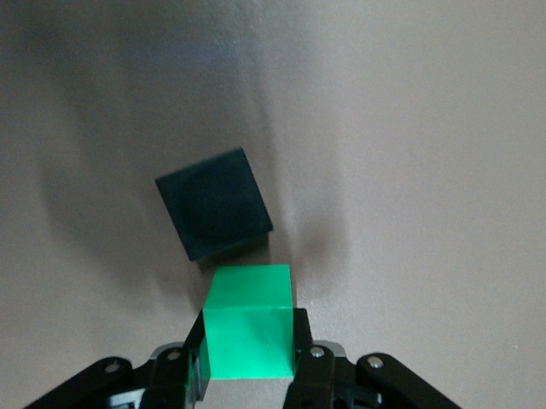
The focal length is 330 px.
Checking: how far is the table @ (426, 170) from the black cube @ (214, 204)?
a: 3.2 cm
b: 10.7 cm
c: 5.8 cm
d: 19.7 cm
b
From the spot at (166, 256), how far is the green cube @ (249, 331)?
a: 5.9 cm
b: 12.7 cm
a
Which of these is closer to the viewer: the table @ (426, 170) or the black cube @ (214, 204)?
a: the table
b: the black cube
b
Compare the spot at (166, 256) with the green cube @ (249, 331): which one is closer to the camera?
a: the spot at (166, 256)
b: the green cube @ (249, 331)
b
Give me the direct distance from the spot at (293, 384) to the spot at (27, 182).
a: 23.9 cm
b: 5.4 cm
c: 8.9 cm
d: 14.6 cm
d
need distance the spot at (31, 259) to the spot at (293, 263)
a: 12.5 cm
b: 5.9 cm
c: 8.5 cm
a
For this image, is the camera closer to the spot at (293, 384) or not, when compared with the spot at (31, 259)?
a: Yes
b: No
a
